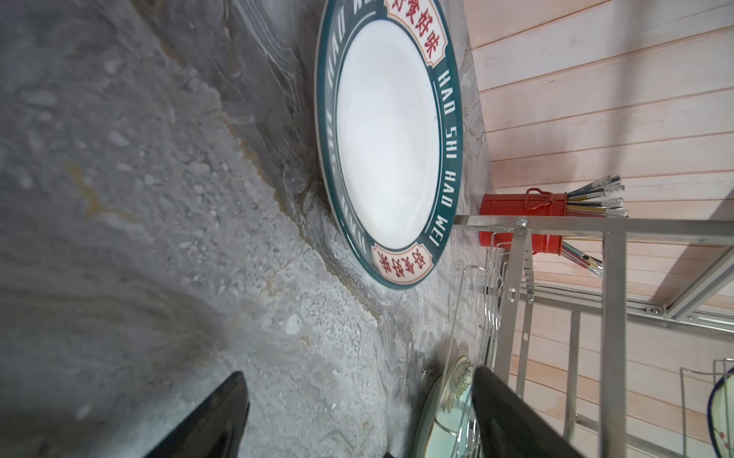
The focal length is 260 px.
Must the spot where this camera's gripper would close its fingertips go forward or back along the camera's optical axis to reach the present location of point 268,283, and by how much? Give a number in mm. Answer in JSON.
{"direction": "forward", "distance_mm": 28}

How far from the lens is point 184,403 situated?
9.7 centimetres

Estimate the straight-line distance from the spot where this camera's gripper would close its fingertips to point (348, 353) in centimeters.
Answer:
8.6

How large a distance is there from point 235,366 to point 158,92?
0.102 metres

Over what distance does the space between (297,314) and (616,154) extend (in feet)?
1.836

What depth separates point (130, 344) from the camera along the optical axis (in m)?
0.083

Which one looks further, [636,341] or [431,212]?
[636,341]

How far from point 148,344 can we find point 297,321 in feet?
0.213

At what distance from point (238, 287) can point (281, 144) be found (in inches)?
2.54

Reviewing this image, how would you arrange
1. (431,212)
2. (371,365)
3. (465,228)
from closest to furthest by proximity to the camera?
(371,365) → (431,212) → (465,228)

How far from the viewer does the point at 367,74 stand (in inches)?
6.73

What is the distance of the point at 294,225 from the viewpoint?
0.133 meters

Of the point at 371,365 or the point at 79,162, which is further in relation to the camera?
the point at 371,365

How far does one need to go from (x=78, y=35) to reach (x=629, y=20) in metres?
0.477

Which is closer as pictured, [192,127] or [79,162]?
[79,162]

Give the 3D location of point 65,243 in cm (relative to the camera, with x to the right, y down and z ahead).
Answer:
(-8.1, 0.2, 7.1)

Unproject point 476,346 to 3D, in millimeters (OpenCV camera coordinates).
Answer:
(231, 204, 506)

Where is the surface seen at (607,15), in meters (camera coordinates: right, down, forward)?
(0.283, -0.237, 0.294)

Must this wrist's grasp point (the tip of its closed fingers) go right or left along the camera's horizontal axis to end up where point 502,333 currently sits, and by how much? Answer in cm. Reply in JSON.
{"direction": "right", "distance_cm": 12.6}

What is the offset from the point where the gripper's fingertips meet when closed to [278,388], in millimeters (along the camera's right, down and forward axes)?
(-40, 22, 38)

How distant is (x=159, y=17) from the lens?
8.3 centimetres

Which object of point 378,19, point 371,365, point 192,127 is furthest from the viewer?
point 371,365

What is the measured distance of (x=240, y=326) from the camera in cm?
11.3

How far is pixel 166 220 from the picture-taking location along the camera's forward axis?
89 mm

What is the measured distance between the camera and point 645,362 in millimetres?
683

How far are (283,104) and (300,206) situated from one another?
46 mm

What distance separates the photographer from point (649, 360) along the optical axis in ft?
2.236
